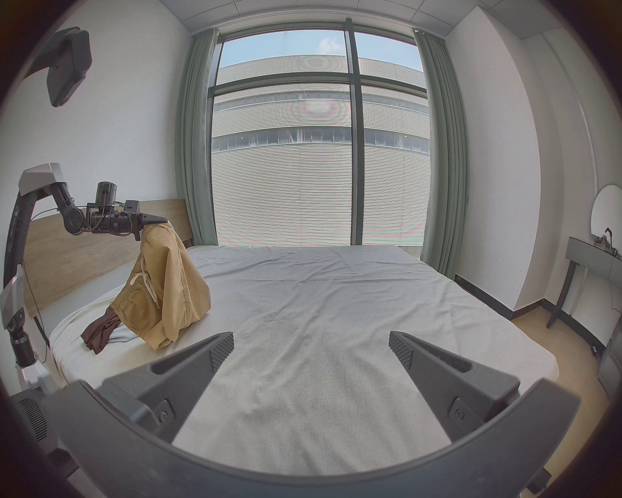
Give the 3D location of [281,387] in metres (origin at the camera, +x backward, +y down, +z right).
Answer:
(-0.309, 0.310, -0.067)

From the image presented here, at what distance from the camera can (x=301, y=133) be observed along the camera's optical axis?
1.38m

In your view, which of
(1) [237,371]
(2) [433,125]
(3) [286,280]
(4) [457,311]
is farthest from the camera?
(2) [433,125]

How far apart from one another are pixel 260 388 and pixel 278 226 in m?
1.41

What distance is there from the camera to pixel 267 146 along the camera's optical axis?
1401 millimetres

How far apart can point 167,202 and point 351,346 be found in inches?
65.66

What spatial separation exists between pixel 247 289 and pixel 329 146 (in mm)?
1414

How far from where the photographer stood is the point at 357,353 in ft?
1.27

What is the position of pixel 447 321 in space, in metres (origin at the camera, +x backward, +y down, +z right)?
(-0.459, 0.254, 0.483)

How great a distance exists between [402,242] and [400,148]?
90.1 centimetres

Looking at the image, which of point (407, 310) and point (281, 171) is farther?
point (281, 171)

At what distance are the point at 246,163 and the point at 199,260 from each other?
0.97 metres

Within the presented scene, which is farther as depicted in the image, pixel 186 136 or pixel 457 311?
pixel 186 136

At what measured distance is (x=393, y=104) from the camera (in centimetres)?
121.8

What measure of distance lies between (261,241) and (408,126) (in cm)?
184.0

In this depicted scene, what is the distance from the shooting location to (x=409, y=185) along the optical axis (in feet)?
4.56

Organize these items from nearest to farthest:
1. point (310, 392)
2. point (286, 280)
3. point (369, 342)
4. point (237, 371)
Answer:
point (310, 392), point (237, 371), point (369, 342), point (286, 280)

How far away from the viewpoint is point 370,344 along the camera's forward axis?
414mm

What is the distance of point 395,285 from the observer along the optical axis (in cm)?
74.9

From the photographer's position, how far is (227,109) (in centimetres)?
128.6

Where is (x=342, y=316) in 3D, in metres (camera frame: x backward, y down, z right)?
(-0.554, 0.232, 0.110)

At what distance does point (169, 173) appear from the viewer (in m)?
1.20

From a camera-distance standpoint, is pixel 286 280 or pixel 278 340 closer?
pixel 278 340
